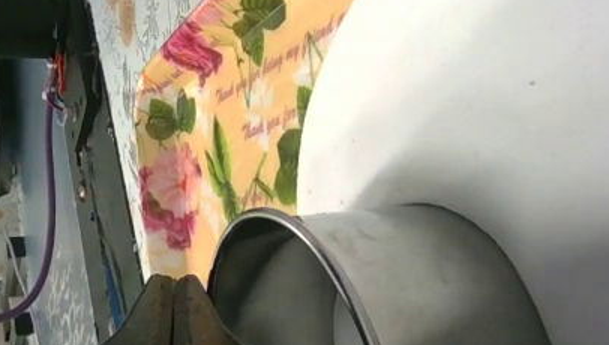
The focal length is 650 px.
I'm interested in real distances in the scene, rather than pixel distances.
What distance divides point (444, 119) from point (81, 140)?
1.157 ft

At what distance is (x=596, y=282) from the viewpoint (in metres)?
0.096

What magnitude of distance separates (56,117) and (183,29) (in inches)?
14.14

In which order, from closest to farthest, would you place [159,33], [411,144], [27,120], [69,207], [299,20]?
[411,144]
[299,20]
[159,33]
[69,207]
[27,120]

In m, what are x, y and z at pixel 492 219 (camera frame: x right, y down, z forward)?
(0.029, 0.008, 0.111)

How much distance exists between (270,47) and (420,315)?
11.7 centimetres

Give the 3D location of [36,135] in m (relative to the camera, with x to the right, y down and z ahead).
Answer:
(-0.284, -0.040, 0.654)

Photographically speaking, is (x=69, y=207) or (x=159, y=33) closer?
(x=159, y=33)

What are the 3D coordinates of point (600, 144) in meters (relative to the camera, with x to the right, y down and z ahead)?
(0.038, -0.003, 0.094)

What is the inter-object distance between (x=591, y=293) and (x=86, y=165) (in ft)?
1.252

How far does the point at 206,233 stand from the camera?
24.7 centimetres

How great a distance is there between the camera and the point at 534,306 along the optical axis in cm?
10.5

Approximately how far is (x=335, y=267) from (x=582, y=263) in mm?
33

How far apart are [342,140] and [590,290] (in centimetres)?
6.5

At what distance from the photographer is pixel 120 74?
1.156 ft

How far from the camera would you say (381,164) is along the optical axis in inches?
5.41

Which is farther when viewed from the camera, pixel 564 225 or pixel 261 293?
pixel 261 293

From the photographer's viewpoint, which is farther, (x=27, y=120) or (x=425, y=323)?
(x=27, y=120)

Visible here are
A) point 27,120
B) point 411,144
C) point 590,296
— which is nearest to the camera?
point 590,296

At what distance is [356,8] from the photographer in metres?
0.141

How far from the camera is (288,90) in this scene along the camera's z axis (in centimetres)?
18.6

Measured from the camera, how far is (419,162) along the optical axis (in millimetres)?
127

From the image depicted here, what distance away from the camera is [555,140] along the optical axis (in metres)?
0.099
